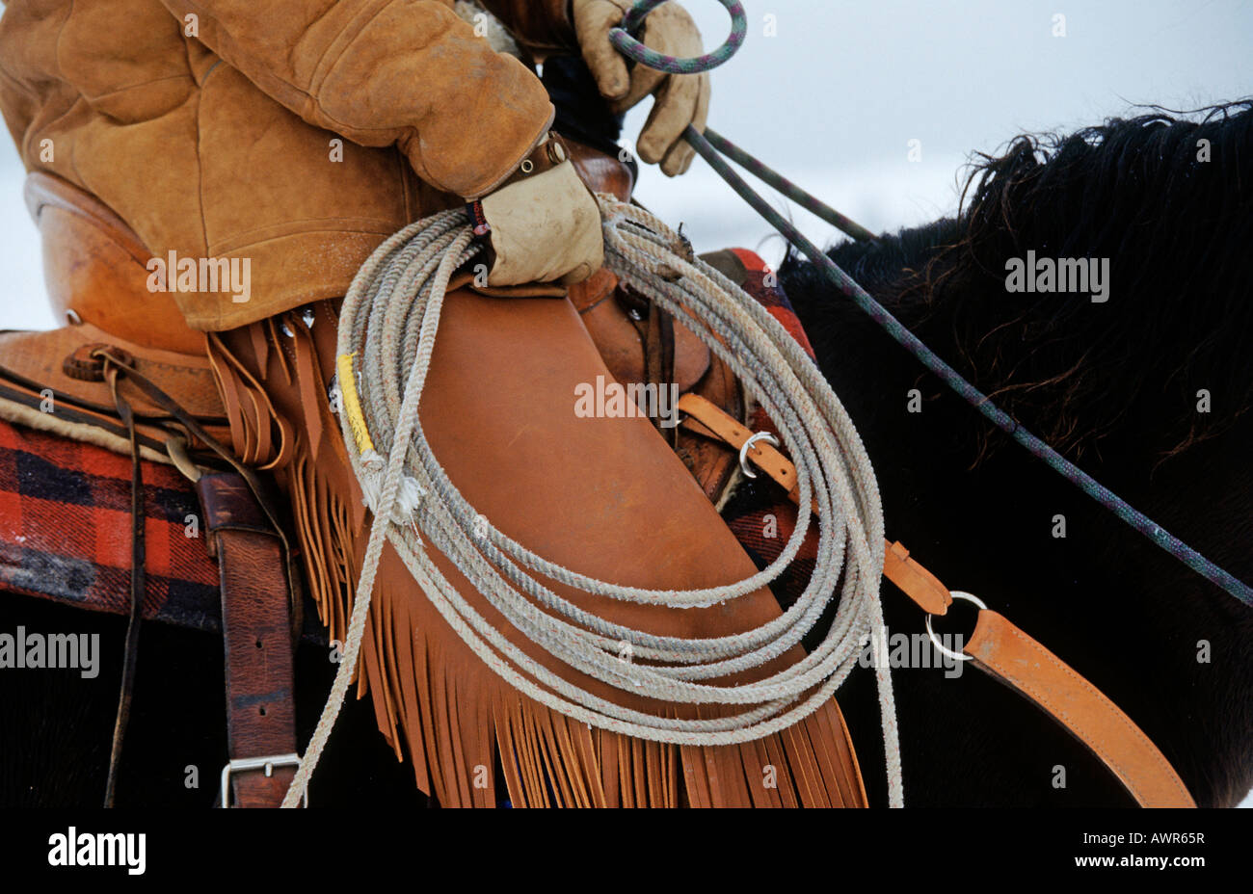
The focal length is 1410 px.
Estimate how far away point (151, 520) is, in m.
1.182
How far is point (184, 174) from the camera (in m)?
1.178
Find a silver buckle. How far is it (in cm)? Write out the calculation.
Location: (258, 765)
Edges: (222, 776), (300, 764)
Size in the image = √((300 - 222)² + (776 - 764)²) = 79 px
Real size ≈ 6.3 cm
Depth = focal length · real size / size in the image = 1410 · 6.3 / 79 = 112.4 cm
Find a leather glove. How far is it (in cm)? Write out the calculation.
Location: (542, 222)
Edges: (535, 282), (550, 133)
Size in the image = √((550 - 535)² + (282 - 133)²) = 150 px
Real size ≈ 12.3 cm
Depth = focal length · real size / size in the image = 1410 · 12.3 / 150 = 115.6 cm
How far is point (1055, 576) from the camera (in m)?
1.248
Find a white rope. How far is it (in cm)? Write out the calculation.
Location: (509, 566)
Edges: (338, 341), (890, 681)
Size in the image = √((890 - 338)² + (681 - 341)²) = 648 px
Real size ≈ 52.0 cm
Depth = focal length · real size / size in the image = 1410 · 52.0 / 648 = 113.1 cm
